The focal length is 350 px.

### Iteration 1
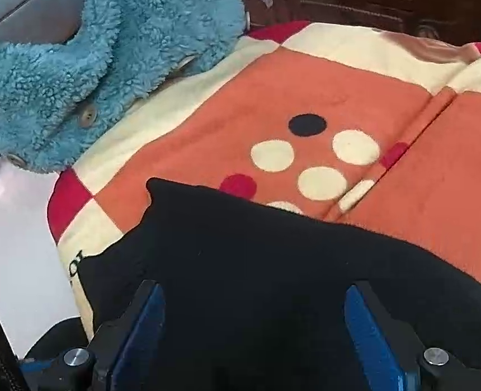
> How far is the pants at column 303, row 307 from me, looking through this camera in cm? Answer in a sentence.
Looking through the camera, the pants at column 303, row 307 are about 16.0 cm away.
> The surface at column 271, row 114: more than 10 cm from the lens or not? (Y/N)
Y
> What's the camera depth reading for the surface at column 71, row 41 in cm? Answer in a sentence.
The camera's distance to the surface at column 71, row 41 comes out to 32.1 cm.
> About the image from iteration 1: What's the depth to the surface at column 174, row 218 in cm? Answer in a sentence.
The surface at column 174, row 218 lies at roughly 22.3 cm from the camera.

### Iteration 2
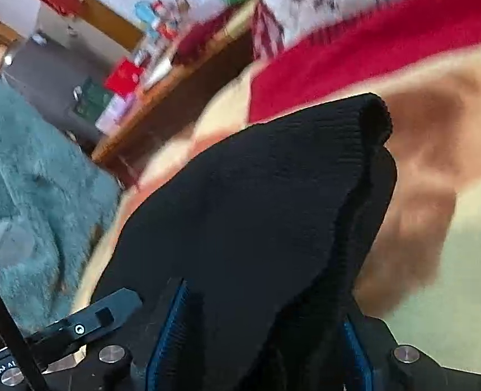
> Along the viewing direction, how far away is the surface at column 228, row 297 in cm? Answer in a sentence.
Measured from the camera, the surface at column 228, row 297 is 9.9 cm away.
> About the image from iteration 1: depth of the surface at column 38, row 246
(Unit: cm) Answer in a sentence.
The distance from the camera to the surface at column 38, row 246 is 123.2 cm.
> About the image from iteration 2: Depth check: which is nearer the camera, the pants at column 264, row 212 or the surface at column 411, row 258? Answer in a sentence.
Of the pants at column 264, row 212 and the surface at column 411, row 258, nearest the camera position is the pants at column 264, row 212.
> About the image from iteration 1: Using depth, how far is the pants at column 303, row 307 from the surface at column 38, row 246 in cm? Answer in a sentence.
Between the pants at column 303, row 307 and the surface at column 38, row 246, the distance is 138.3 cm.
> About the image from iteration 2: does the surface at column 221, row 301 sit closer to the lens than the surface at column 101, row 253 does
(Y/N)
Y
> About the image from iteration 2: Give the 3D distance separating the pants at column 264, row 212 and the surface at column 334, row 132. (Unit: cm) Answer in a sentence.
The surface at column 334, row 132 lies at a distance from the pants at column 264, row 212 of about 3.0 cm.
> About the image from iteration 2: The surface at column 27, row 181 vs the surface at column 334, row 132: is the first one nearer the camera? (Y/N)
N
